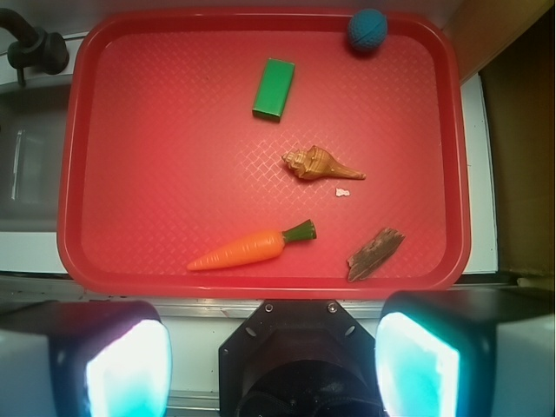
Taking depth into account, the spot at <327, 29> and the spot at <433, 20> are 12 cm apart.
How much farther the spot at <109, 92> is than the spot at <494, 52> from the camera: 7 cm.
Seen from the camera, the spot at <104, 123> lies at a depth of 31 cm.
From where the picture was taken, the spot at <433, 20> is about 29 cm away.
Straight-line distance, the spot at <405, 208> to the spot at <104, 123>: 33 cm.
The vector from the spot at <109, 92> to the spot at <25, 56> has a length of 10 cm.
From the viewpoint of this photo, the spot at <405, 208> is 29 cm away.
